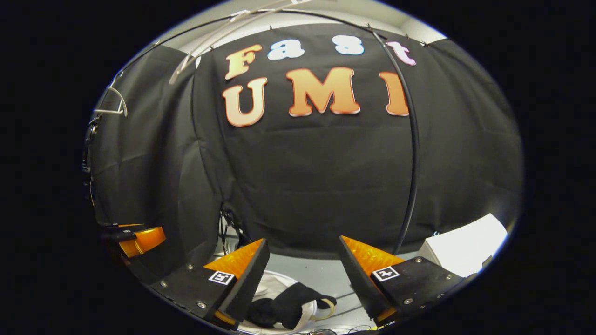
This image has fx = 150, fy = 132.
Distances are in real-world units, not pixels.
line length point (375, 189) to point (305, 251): 78.7 cm
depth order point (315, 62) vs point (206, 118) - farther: Point (206, 118)
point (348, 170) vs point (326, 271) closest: Point (348, 170)
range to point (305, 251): 104.1 cm
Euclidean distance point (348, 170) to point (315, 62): 70.8 cm
